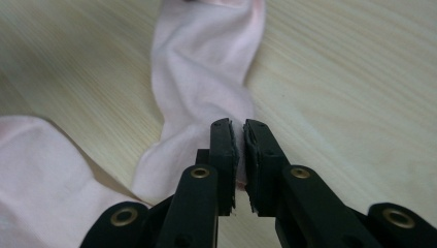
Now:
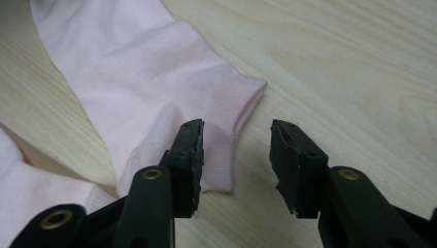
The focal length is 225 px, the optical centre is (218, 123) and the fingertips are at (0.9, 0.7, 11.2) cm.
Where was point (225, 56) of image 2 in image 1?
[262, 108]
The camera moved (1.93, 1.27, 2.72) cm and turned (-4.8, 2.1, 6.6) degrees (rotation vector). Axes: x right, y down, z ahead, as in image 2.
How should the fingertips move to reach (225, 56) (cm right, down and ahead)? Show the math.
Same point in image 1: (262, 108)
Lens distortion: small
Corrected for the turn = (262, 108) rotated by (4.8, -2.1, -6.6) degrees = (251, 85)
Shift in y = 85 - 56 = 29 px
Pixels from centre = 85 - 123 = -38 px
Depth = (focal length * move down - pixels from centre * move ahead) / shift = (225 * 1.27 - (-38) * 2.72) / 29 = (285.75 - (-103.36)) / 29 = 389.11 / 29 = 13.4 cm
Right of the camera = (x - centre x) * depth / focal length = (225 - 218) * 13.4 / 225 = 0.4 cm
Down from the camera = (y - centre y) * depth / focal length = (56 - 123) * 13.4 / 225 = -4.0 cm
From the fingertips = (right, down, depth) - fingertips = (0.4, -4.0, 13.4) - (0.9, 0.7, 11.2) = (-0.5, -4.7, 2.2) cm
Between the fingers? no
